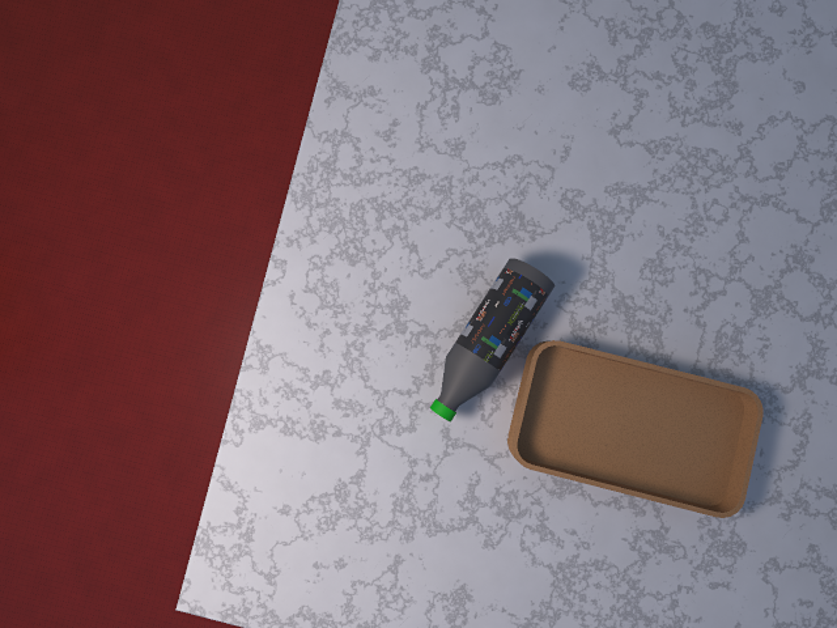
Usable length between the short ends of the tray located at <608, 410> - 26.8 centimetres
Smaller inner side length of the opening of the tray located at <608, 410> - 14.4 centimetres
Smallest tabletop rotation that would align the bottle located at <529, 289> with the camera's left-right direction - 57°
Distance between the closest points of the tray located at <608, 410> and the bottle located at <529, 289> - 2.2 centimetres
